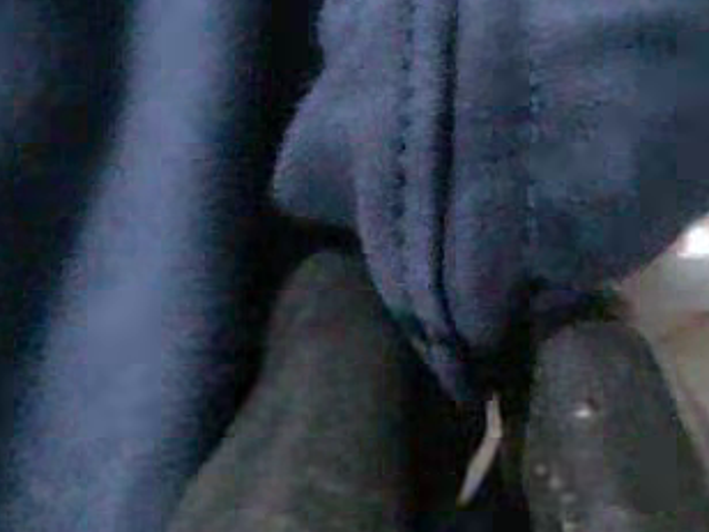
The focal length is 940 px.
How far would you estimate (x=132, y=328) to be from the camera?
0.085 meters

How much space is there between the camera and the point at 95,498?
3.18 inches

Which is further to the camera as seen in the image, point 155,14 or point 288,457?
point 155,14

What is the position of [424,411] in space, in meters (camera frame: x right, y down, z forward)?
(0.006, 0.011, 0.073)

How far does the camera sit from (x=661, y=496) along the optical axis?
6.0 cm

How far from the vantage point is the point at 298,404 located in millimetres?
67

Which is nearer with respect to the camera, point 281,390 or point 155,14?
point 281,390

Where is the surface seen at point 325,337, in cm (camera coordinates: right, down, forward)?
(-0.2, 0.5, 7.1)

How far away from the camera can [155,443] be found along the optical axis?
79mm

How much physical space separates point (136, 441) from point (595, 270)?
0.041 metres

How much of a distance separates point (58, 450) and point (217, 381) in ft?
0.057

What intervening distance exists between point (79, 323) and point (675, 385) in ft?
0.177

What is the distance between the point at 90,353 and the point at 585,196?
0.046 meters

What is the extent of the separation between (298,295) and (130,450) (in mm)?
20

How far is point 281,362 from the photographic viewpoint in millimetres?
71

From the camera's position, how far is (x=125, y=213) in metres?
0.091

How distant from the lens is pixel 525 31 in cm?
7.6

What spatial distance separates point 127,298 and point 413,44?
0.114 feet

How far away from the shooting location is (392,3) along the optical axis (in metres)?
0.080

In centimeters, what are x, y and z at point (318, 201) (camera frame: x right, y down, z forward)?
(-0.3, -0.6, 8.2)
